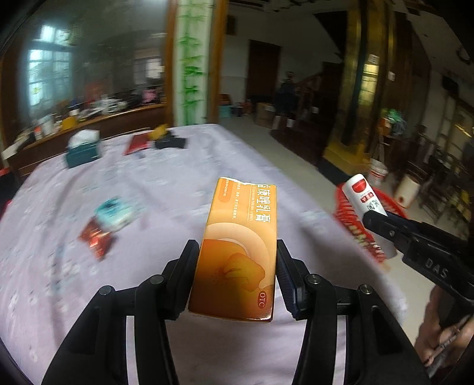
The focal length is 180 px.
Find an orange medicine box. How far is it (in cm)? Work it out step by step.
Pixel: (239, 246)
Edges: (201, 244), (276, 256)
Size in pixels = √((276 - 201)² + (256 - 244)²) = 76 px
Physical size ≈ 4.6 cm
Distance = focal length · physical size / size in pixels = 180 · 4.6 / 76 = 10.9 cm
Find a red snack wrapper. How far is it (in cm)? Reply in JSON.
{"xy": [96, 237], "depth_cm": 20.8}
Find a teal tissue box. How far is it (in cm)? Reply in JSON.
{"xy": [83, 150], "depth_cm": 42.0}
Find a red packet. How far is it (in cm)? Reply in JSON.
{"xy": [137, 144], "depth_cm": 52.5}
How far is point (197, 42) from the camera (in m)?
0.750
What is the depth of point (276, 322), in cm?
16.5
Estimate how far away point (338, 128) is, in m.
1.698
